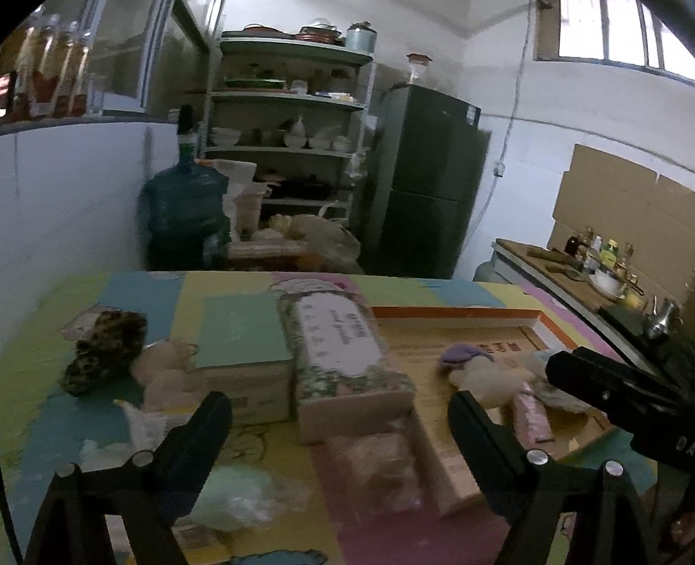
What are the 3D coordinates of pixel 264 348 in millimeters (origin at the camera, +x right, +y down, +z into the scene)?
(-56, 44, 197)

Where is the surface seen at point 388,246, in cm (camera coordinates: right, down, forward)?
(27.1, -24.4, 201.4)

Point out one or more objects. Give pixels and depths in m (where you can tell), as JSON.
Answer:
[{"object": "dark fridge", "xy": [423, 182], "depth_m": 1.863}, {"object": "green-topped carton", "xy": [240, 346], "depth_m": 0.195}, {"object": "beige plush", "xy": [165, 366], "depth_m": 0.200}, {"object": "blue water jug", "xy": [186, 202]}, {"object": "dark spotted plush", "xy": [106, 351], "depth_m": 0.177}, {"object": "floral box", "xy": [339, 346], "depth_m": 0.223}]

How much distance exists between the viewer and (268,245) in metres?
0.986

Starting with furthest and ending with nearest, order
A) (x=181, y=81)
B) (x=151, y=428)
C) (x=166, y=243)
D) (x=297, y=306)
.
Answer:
(x=181, y=81) > (x=166, y=243) > (x=297, y=306) > (x=151, y=428)

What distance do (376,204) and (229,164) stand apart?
1.110 metres

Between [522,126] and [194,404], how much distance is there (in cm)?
218.8

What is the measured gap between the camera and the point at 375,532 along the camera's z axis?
0.473 feet

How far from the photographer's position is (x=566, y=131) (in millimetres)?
1256

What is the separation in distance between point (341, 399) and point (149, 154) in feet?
3.234

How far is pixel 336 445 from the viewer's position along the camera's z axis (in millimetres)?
170

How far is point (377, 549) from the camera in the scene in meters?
0.133

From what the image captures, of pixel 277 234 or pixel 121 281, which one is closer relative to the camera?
pixel 121 281

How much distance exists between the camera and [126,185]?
615 mm

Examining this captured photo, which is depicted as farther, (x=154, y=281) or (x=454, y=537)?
(x=154, y=281)

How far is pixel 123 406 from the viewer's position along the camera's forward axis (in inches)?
5.51

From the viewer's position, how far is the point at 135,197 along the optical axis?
69.9 centimetres

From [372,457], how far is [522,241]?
1916 millimetres
